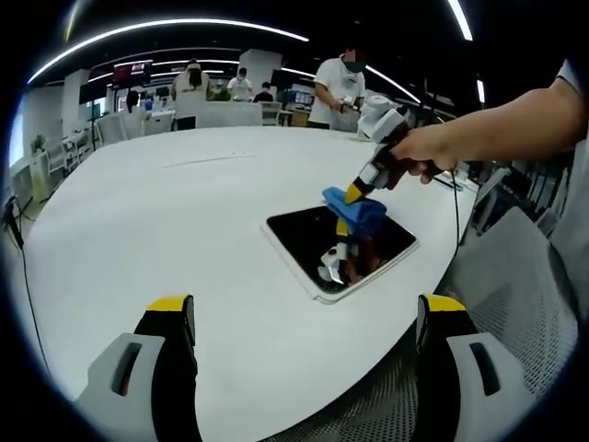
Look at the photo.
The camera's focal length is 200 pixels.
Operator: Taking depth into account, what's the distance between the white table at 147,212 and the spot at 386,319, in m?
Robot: 0.413
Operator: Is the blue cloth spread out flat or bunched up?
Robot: Bunched up
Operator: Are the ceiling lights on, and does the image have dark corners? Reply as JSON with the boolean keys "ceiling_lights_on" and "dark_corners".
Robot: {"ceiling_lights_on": true, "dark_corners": true}
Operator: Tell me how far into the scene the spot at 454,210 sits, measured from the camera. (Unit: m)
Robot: 0.528
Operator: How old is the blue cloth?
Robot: The photo can't show how old the blue cloth is.
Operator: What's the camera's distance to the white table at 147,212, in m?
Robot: 0.277
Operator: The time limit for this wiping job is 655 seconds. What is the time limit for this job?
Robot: 655 seconds
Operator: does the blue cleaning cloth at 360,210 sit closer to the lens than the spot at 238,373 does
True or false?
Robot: false
